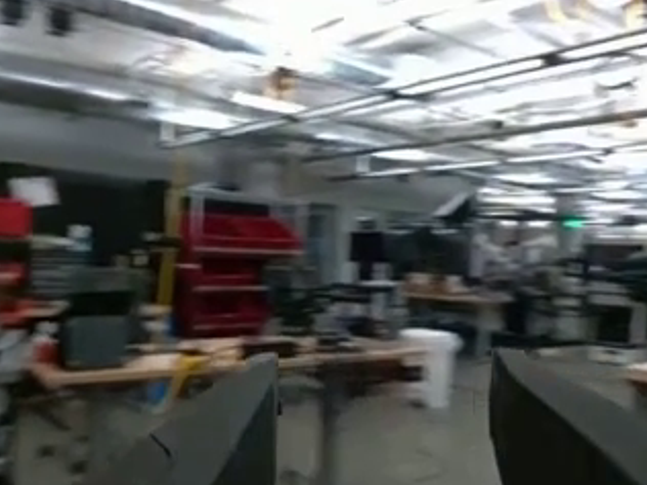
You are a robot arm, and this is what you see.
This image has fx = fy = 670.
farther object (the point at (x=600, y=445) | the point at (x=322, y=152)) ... The point at (x=322, y=152).
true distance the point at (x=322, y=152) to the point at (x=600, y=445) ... 5.95 metres.
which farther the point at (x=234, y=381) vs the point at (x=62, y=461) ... The point at (x=62, y=461).
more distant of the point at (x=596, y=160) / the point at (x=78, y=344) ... The point at (x=596, y=160).
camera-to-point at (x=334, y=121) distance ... 5.79 metres.
